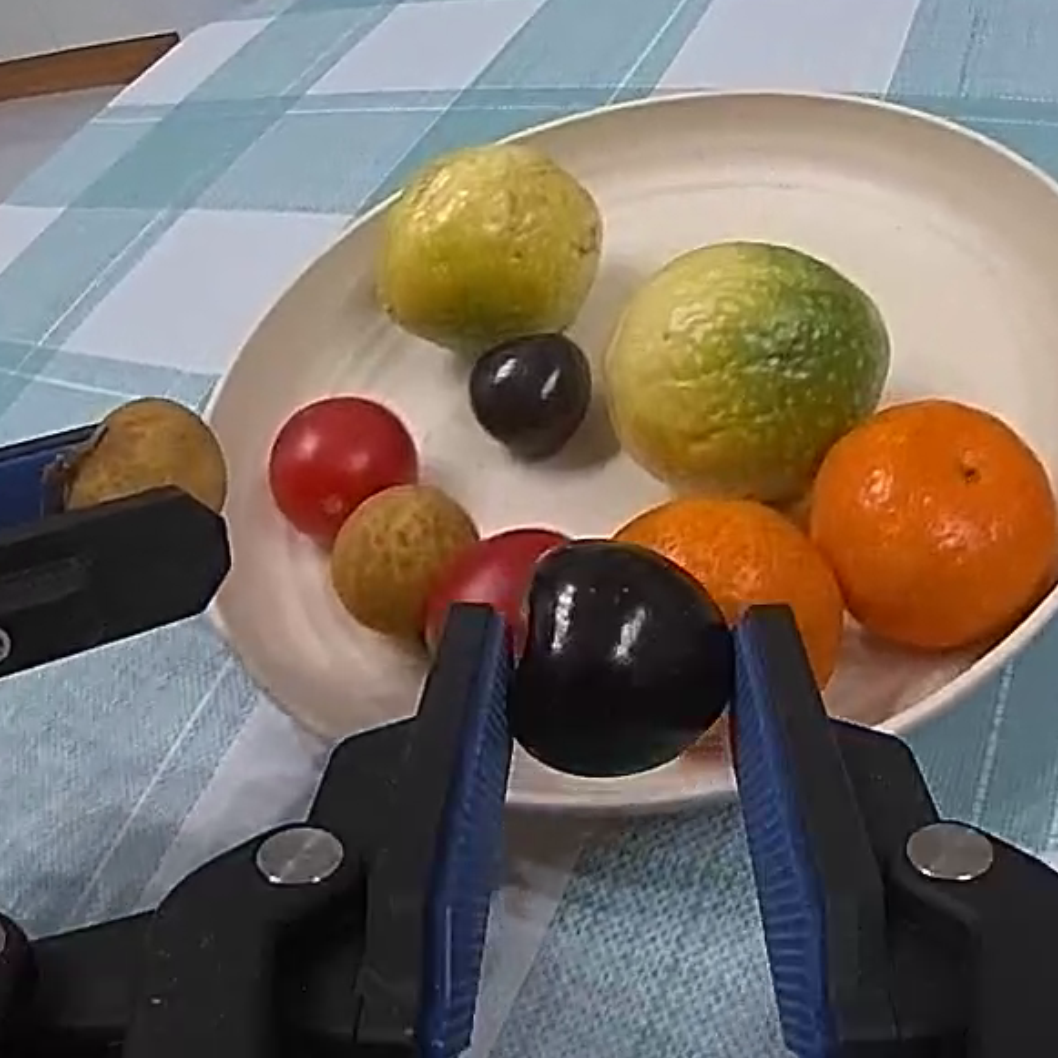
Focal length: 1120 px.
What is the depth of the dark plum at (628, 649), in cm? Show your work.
Real size ≈ 2.5 cm
Endpoints: (601, 776), (649, 552)
Size in the image = sqrt((649 - 601)^2 + (776 - 552)^2) = 229 px
Depth = focal length * real size / size in the image = 1120 * 2.5 / 229 = 12.2 cm
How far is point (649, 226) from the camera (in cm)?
28.5
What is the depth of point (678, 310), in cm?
19.3
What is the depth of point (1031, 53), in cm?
32.8
